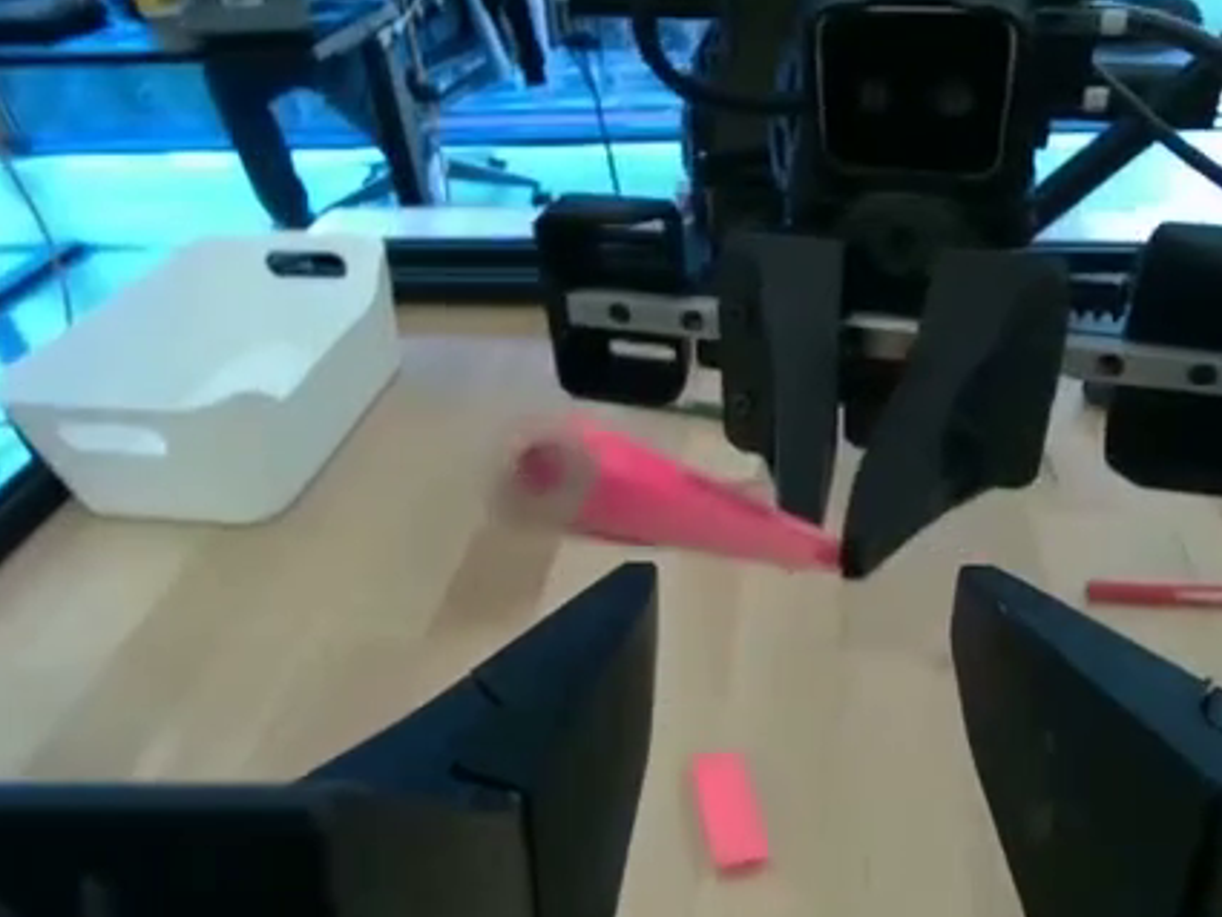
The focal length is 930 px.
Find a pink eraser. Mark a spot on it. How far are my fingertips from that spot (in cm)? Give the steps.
Where the fingertips would meet: at (816, 615), depth ≈ 11.0 cm
Pink eraser: at (723, 806), depth ≈ 34.3 cm
Forward = object depth - fingertip depth = 34.3 - 11.0 = 23.3 cm
Right of the fingertips ≈ -1.3 cm
Down from the fingertips ≈ 11.2 cm
Total distance = √(forward² + right² + down²) = √(23.3² + (-1.3)² + 11.2²) = 25.9 cm
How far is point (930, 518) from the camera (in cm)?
18.8
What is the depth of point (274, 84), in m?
2.36
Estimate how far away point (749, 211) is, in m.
0.61
